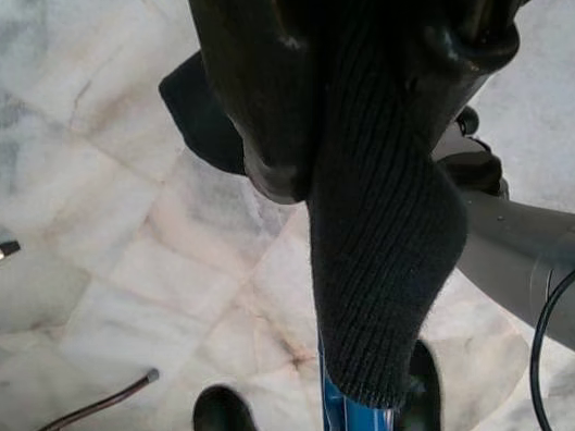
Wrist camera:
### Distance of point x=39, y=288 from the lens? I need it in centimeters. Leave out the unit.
93.8

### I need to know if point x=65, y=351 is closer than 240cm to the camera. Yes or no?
yes

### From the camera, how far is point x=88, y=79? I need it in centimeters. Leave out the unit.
76.1

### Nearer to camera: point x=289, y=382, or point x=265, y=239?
point x=265, y=239

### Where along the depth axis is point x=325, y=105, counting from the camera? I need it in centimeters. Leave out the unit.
6.1

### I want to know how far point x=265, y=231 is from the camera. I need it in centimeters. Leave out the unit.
86.1

